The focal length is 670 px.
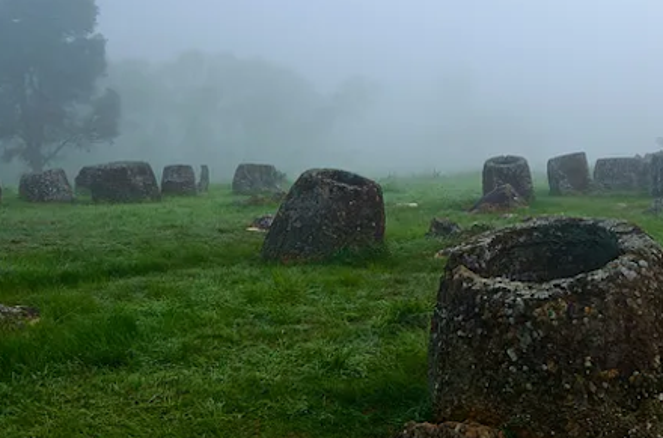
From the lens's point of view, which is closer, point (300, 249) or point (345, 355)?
point (345, 355)

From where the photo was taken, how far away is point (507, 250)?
4601 mm

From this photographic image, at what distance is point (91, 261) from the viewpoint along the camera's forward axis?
9.25m

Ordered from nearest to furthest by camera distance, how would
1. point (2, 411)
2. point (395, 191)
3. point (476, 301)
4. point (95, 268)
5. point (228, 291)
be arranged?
point (476, 301), point (2, 411), point (228, 291), point (95, 268), point (395, 191)

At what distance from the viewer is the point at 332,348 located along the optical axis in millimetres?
5460

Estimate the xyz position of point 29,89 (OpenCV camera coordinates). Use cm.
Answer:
(-1915, -825, 4466)

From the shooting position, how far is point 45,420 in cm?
420

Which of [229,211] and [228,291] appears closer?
[228,291]

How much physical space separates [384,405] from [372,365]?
0.68m

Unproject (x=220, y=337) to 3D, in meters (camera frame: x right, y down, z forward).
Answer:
(-0.93, 1.01, 5.79)

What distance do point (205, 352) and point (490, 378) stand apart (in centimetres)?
264

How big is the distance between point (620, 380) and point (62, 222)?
13.1m

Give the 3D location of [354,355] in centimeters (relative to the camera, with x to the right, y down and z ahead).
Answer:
(19, 107, 522)

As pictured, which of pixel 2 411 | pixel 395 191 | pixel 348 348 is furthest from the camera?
pixel 395 191

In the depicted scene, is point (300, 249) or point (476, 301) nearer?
point (476, 301)

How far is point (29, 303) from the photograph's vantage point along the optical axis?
677cm

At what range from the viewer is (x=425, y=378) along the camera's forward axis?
15.0 feet

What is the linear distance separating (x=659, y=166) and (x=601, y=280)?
19589 millimetres

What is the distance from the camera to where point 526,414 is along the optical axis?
3378mm

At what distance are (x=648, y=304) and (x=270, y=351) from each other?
9.86 ft

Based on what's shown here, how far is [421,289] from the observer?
7.65m

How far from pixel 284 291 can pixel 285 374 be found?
2.46 m

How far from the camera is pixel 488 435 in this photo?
10.0 feet
